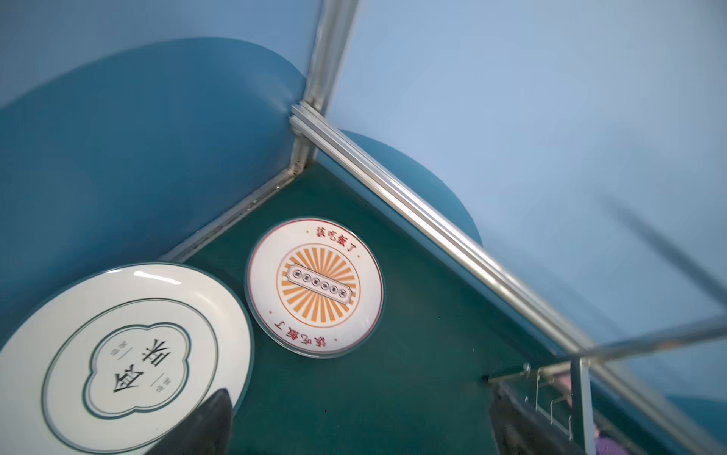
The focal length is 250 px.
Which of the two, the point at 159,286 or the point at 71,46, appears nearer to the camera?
the point at 71,46

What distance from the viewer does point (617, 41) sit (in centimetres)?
24.3

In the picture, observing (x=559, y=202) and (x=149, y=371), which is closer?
(x=149, y=371)

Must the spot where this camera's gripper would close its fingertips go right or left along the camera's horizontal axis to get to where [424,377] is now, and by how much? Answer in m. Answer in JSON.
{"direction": "right", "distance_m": 0.098}

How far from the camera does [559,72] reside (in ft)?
0.90

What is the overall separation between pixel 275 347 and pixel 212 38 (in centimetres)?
31.4

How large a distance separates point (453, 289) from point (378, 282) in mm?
168

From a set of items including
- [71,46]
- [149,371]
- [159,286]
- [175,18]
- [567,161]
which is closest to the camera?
[71,46]

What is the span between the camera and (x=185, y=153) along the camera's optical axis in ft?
0.94

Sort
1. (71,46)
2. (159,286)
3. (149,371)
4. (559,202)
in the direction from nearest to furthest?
(71,46) → (149,371) → (159,286) → (559,202)

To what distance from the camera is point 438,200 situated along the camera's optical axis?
0.43 meters

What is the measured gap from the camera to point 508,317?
492 millimetres

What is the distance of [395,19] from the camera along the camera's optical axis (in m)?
0.32

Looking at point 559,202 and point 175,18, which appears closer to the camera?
point 175,18

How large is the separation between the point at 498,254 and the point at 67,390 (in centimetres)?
55.5

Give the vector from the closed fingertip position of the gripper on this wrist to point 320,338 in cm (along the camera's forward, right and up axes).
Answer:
(23.7, -4.7, -5.3)

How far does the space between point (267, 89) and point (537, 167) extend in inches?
14.71

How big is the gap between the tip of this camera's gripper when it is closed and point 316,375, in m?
0.25

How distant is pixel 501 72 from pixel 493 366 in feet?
1.30

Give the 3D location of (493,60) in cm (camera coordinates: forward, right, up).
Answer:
(29.4, 15.8, 20.7)

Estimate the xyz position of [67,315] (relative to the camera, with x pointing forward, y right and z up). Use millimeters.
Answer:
(246, -281, -55)

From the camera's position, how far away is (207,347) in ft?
0.92

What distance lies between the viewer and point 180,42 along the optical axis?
22.4 centimetres

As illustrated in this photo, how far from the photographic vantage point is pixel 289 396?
29.9 centimetres

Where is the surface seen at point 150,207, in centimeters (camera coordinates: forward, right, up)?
(28.2, -22.9, 4.7)

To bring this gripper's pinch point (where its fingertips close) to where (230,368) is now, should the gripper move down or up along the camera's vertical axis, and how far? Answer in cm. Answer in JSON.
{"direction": "down", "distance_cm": 6.5}

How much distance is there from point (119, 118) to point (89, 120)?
0.02 metres
